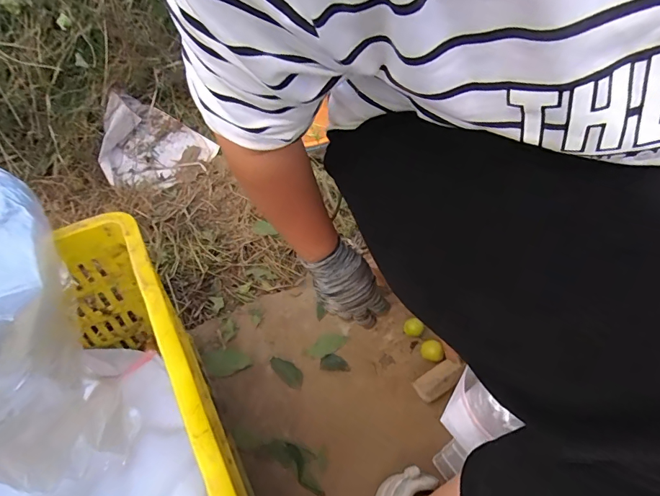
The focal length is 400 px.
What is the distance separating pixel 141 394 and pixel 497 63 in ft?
1.79

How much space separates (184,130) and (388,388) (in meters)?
0.75

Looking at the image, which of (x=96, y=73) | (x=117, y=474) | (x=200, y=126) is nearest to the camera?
(x=117, y=474)

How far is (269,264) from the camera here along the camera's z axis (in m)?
0.81

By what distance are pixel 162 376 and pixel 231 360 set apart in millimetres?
109

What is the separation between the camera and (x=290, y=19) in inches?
7.58

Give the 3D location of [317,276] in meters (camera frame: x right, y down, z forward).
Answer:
(-0.017, 0.038, 0.540)

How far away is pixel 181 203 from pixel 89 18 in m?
0.36

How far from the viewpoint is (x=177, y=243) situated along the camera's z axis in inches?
31.03

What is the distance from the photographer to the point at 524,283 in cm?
30.4

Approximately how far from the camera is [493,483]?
0.27 meters

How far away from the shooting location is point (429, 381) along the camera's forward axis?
0.60m

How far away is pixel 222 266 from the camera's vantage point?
2.619 ft

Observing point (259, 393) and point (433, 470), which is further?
point (259, 393)

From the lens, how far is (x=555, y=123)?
200mm

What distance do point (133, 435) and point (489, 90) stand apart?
1.612 feet

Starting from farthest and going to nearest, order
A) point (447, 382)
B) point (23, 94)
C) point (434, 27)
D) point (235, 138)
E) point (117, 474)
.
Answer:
point (23, 94), point (447, 382), point (117, 474), point (235, 138), point (434, 27)

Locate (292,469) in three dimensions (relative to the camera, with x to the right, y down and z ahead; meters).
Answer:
(-0.049, 0.294, 0.534)

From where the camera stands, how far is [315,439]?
56.6 centimetres

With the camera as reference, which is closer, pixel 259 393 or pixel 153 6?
pixel 259 393

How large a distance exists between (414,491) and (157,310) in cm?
33.2

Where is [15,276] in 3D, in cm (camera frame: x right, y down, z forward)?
(-27.7, 2.5, 35.5)

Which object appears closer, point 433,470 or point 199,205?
point 433,470
